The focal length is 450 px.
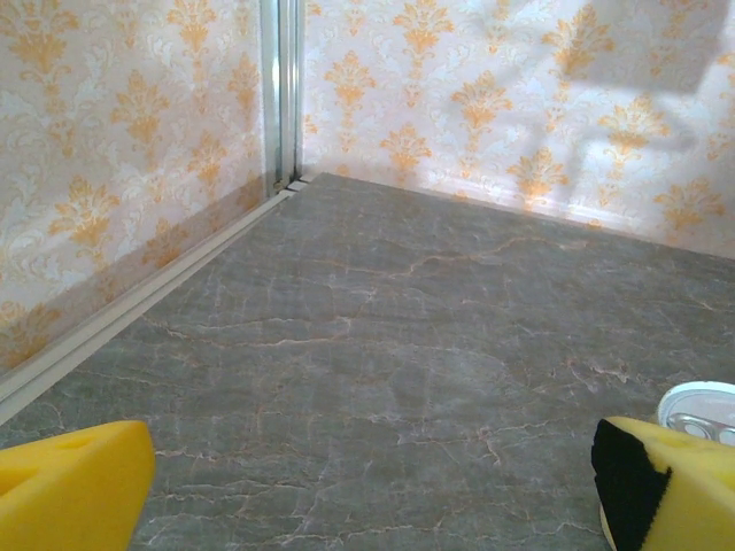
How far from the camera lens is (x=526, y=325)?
31.2 cm

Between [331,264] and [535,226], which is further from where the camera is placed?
[535,226]

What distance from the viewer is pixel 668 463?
0.069 metres

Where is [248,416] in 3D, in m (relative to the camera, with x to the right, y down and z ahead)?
(-0.058, 0.072, 0.231)

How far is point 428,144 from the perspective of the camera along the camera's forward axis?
49.2cm

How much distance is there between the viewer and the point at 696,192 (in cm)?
42.1

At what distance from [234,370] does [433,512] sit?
0.130 meters

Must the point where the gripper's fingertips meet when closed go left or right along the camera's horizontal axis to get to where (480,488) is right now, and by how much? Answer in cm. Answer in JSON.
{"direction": "right", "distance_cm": 5.4}

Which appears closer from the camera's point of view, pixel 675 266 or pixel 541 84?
pixel 675 266

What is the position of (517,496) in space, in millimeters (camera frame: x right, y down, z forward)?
(71, 101, 205)

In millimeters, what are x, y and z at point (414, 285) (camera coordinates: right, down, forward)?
(39, 7, 343)

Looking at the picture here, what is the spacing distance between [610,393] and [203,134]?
0.394 m

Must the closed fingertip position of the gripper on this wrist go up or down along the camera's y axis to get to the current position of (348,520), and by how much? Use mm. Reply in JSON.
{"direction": "down", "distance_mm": 69}

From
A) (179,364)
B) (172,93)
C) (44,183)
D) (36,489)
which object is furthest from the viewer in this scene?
(172,93)

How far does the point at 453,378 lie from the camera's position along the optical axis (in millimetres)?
265

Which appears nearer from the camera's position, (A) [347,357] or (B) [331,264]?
(A) [347,357]

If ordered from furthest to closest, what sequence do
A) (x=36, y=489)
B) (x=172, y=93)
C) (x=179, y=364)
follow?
(x=172, y=93) → (x=179, y=364) → (x=36, y=489)

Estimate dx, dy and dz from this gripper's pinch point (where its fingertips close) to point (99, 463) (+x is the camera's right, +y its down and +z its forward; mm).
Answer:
(-48, -1, -14)

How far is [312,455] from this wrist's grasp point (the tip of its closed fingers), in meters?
0.134

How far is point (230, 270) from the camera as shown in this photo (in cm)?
34.1

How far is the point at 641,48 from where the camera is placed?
38.7 cm

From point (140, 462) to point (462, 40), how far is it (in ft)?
1.493

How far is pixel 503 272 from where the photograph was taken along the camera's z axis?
0.368 meters

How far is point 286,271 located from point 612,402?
0.233 m

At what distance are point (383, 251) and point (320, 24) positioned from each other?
0.883 ft

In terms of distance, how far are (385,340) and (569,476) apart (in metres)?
0.125

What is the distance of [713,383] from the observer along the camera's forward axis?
0.186 m
